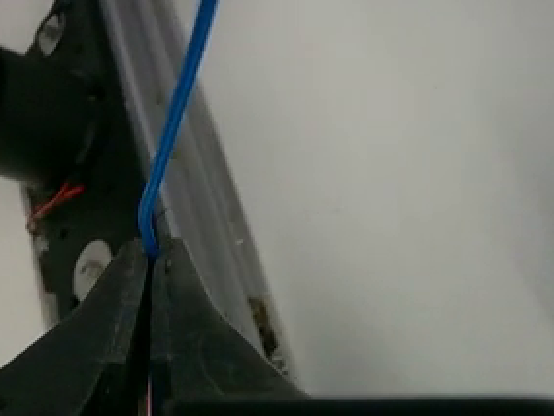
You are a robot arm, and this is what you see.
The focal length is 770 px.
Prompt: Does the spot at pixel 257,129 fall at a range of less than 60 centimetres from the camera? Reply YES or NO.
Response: YES.

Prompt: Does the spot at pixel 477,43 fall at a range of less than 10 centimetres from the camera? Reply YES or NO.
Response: NO.

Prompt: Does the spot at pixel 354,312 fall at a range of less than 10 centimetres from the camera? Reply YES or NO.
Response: NO.

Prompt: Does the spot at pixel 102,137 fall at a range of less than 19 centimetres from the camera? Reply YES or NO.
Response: NO.

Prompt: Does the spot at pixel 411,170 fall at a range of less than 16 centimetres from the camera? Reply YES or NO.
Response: NO.

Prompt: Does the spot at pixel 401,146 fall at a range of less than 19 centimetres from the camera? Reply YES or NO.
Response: NO.

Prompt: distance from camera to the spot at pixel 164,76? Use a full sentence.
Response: Measured from the camera, the spot at pixel 164,76 is 36.9 centimetres away.

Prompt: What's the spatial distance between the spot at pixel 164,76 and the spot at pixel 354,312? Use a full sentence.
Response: The distance of the spot at pixel 164,76 from the spot at pixel 354,312 is about 16.9 centimetres.

